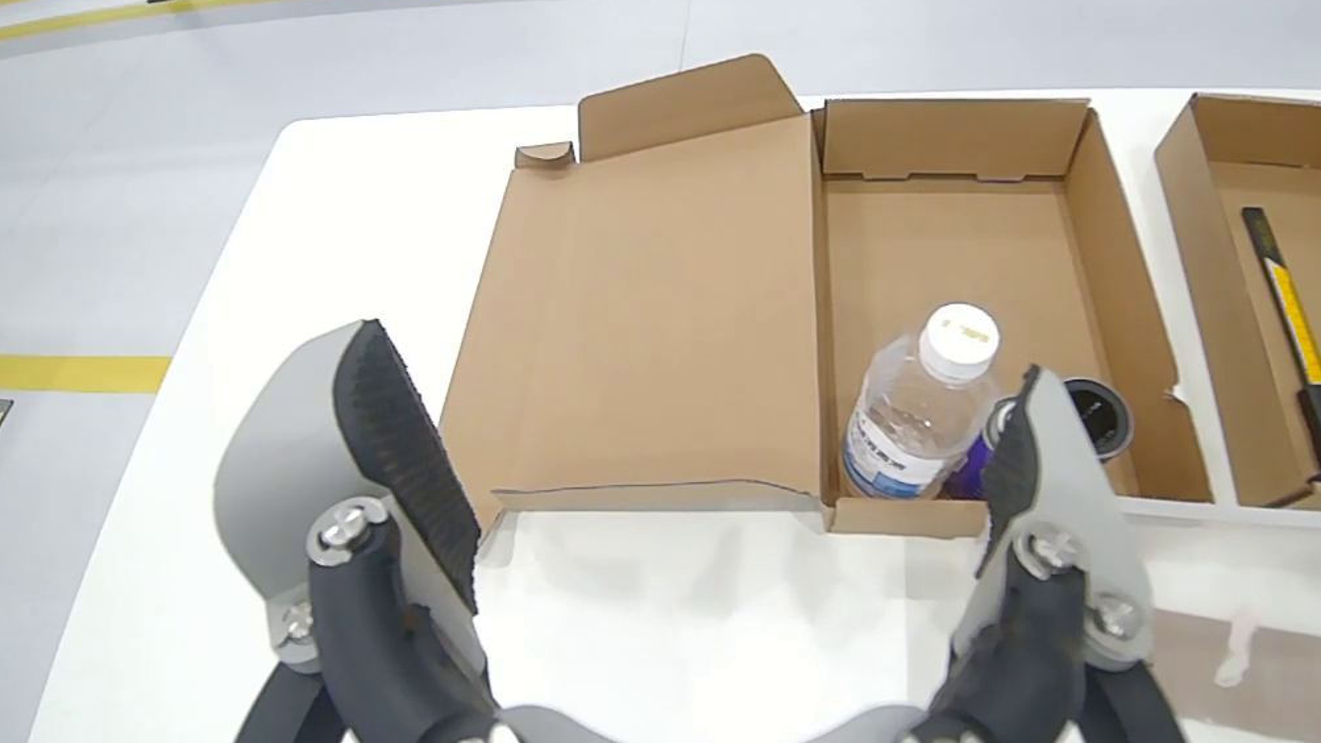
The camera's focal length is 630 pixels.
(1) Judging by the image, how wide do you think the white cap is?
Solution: About 3.1 cm.
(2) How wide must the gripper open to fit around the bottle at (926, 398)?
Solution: About 5.9 cm.
